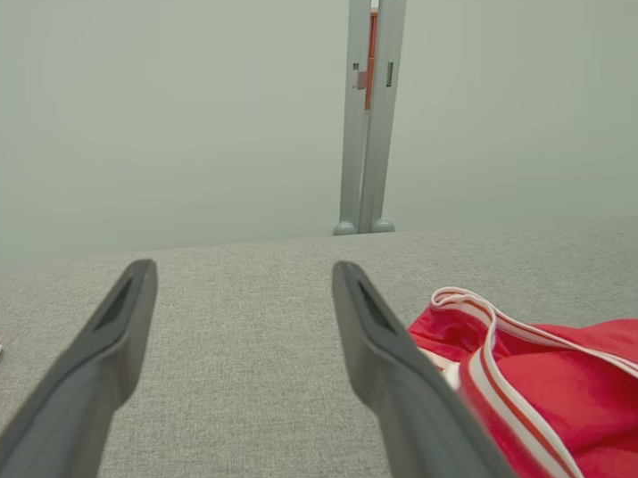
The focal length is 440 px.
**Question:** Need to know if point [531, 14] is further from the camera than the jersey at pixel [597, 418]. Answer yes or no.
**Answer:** yes

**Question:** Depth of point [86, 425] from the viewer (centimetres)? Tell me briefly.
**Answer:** That's 6.1 cm.

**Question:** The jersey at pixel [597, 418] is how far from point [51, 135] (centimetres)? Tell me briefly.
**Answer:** About 71.5 cm, straight-line.

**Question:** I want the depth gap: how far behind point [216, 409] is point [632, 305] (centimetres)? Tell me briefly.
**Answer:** 11.3 cm farther.

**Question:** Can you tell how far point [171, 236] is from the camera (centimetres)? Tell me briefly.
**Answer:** The depth is 74.2 cm.

